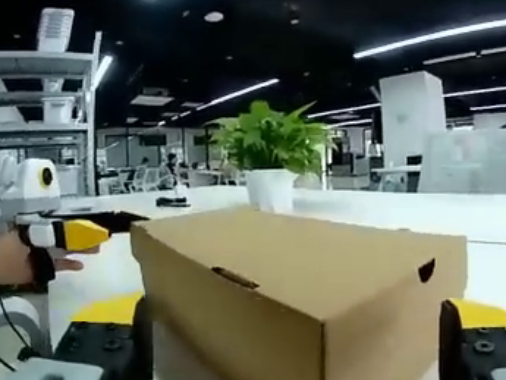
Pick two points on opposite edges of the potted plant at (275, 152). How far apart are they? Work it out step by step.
Actual size ≈ 27.1 cm
Edge pixels: (245, 171), (321, 124)
Size in the image = sqrt((321 - 245)^2 + (171 - 124)^2) = 89 px
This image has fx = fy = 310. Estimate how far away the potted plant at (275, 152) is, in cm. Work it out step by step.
Depth = focal length * actual size / size in the image = 310 * 27.1 / 89 = 94.4 cm
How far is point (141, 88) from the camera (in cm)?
532.7
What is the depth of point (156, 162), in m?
5.814
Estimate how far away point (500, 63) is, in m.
4.326
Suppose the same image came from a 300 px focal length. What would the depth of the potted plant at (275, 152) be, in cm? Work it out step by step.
Depth = focal length * actual size / size in the image = 300 * 27.1 / 89 = 91.3 cm
